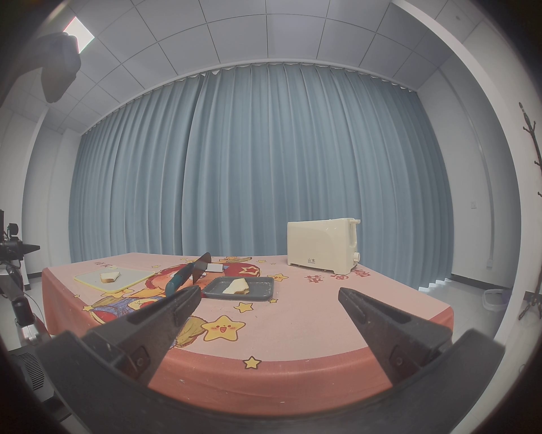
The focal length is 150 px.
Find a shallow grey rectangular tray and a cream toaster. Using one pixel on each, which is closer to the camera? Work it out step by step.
Shallow grey rectangular tray: at (260, 287), depth ≈ 33.7 cm
Cream toaster: at (324, 244), depth ≈ 41.7 cm
Depths: 33.7 < 41.7
Closer to the camera: shallow grey rectangular tray
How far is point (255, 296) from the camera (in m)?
0.28
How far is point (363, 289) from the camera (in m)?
0.28
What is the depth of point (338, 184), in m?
1.21
